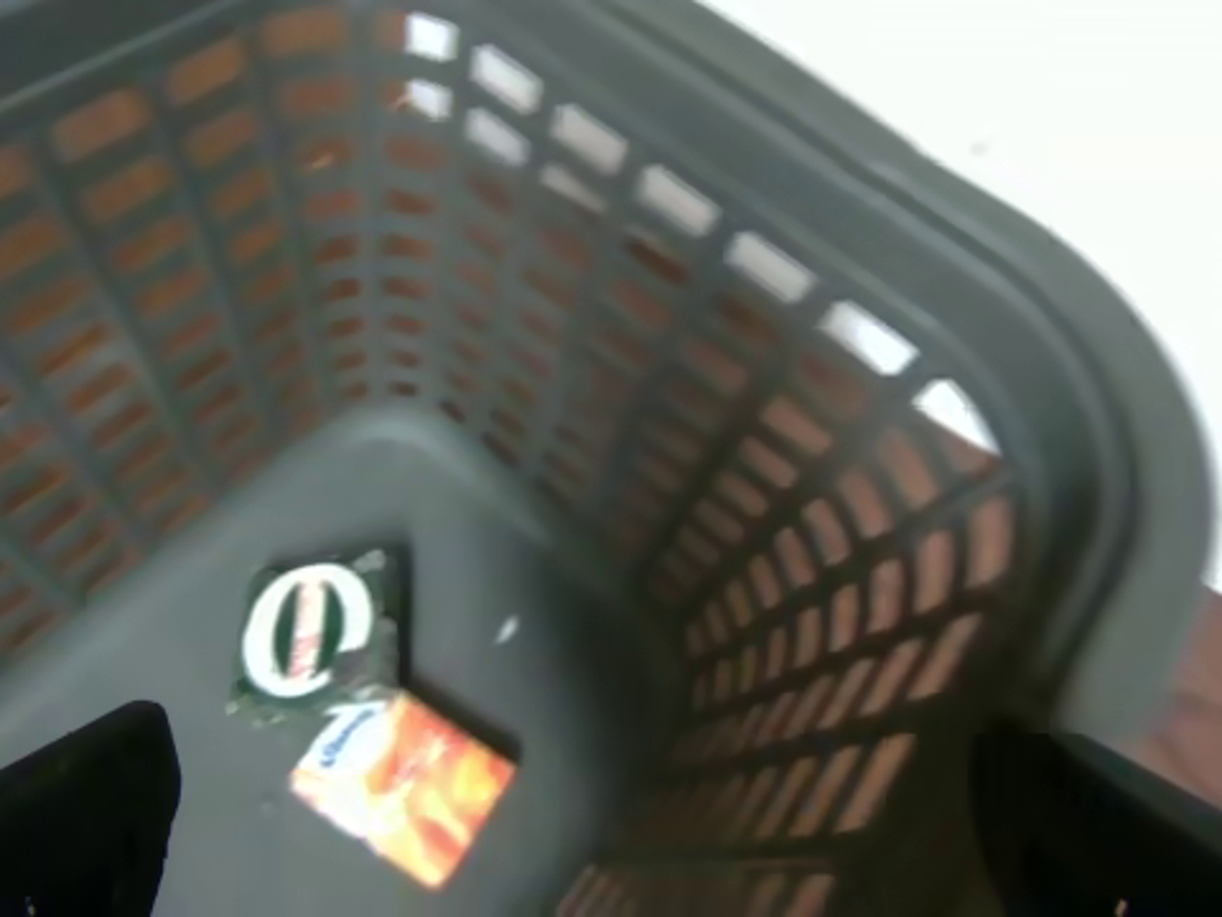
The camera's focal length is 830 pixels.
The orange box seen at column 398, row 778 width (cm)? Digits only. 7.2
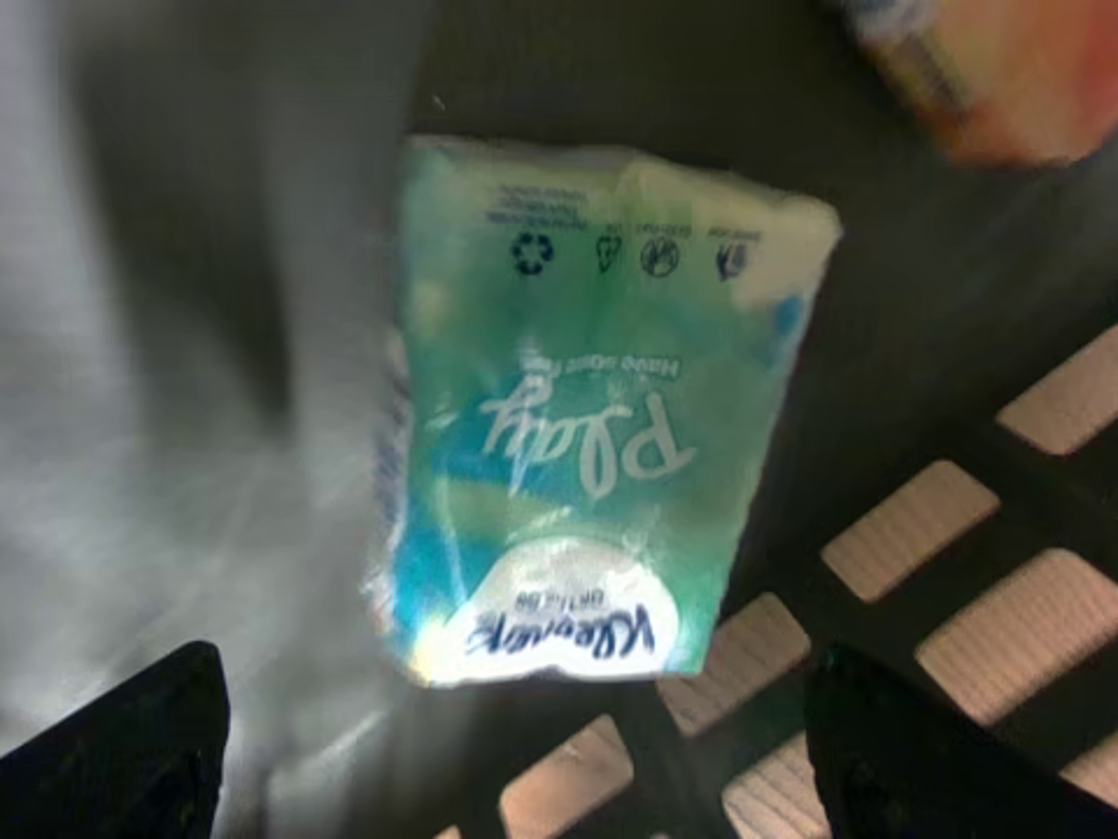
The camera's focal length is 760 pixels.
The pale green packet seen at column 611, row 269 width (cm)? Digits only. 4.8
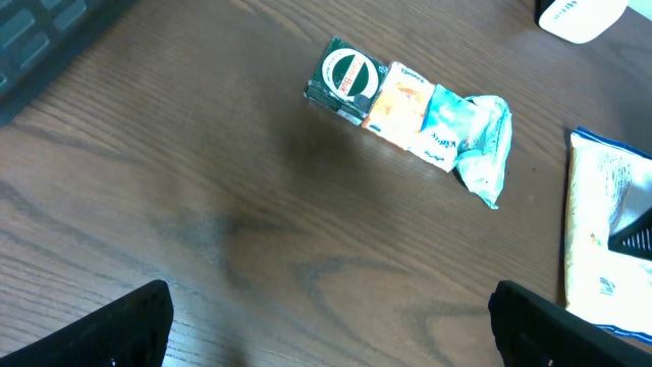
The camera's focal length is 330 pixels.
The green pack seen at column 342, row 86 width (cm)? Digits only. 6.0
